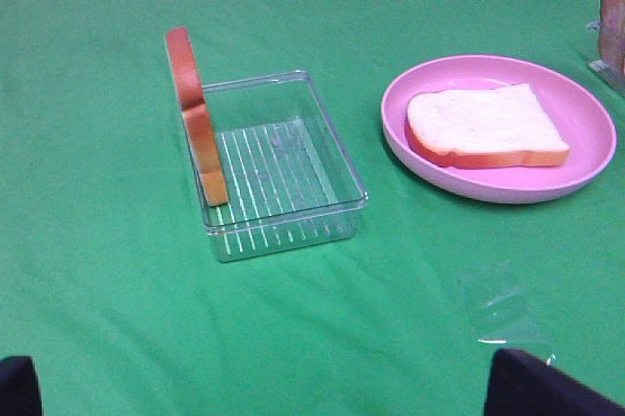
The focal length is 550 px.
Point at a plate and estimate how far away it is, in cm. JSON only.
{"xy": [583, 123], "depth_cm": 54.1}
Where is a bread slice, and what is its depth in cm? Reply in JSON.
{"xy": [493, 128], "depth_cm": 51.9}
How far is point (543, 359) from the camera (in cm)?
39.6
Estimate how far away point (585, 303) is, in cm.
42.5
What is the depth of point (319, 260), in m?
0.460
